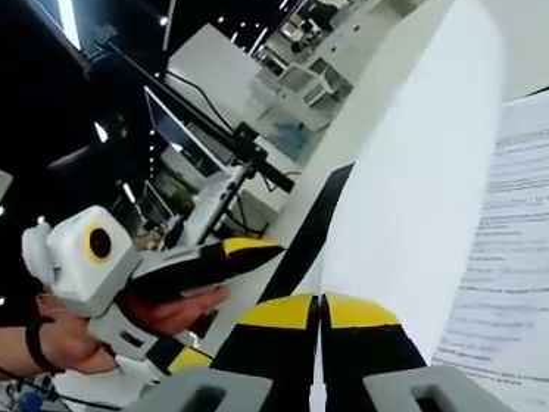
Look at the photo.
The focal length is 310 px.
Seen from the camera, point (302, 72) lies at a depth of 313.2cm.
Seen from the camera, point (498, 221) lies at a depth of 17.8cm.
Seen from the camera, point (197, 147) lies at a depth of 59.1cm.
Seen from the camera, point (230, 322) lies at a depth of 51.8cm.
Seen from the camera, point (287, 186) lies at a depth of 78.2cm.
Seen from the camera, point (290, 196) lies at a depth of 68.0cm.
